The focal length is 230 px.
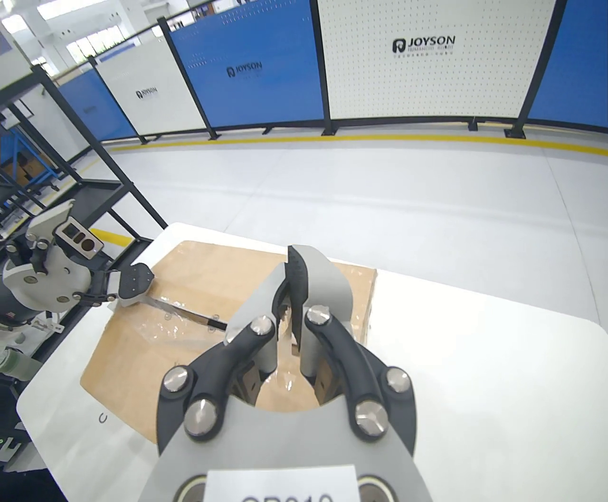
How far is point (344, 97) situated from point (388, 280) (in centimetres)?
217.9

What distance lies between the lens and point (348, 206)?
1547 millimetres

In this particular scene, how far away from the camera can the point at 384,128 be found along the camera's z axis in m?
2.134

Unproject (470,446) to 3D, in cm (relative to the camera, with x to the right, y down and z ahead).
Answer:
(21.9, 24.1, 26.9)

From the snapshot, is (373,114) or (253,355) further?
(373,114)

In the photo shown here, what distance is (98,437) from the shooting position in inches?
14.87

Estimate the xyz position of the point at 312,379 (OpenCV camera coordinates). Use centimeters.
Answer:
(0.6, 5.0, 9.2)

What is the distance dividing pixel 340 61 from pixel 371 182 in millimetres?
1108

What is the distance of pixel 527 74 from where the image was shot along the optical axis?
1378mm

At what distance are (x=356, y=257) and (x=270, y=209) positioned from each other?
75.0cm

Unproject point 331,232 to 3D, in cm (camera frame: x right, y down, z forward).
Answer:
(21.6, -11.6, 142.2)

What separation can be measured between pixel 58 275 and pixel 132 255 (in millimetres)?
958

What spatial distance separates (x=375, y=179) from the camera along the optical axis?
1.674 metres

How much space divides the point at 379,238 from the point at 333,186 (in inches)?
24.15

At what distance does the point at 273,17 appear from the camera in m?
1.696

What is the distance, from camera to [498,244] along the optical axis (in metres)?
1.149

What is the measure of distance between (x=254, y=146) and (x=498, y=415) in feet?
8.636

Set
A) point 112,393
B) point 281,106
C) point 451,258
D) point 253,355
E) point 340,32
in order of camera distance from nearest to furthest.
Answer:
point 253,355 → point 112,393 → point 451,258 → point 340,32 → point 281,106

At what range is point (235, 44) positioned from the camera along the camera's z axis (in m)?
1.949

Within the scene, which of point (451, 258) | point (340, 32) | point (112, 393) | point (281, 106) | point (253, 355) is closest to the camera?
point (253, 355)

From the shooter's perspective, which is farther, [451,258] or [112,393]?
[451,258]

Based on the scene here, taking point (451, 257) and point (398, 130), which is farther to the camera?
point (398, 130)

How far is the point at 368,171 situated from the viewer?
5.763ft
